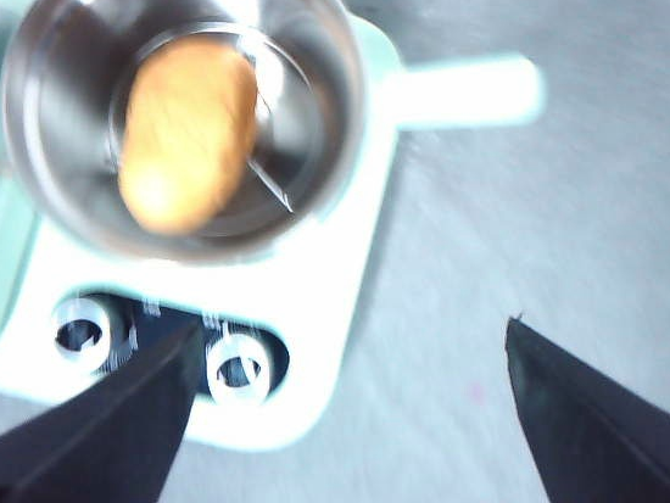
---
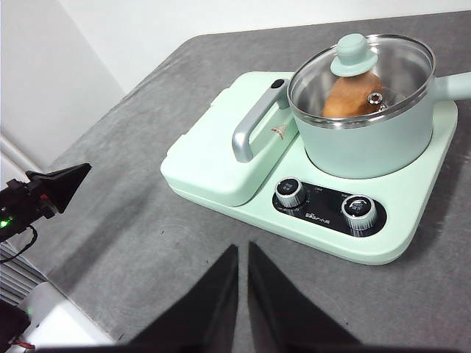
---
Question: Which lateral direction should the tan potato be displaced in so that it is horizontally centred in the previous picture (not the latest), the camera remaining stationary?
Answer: Right

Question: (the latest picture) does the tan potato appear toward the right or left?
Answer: Right

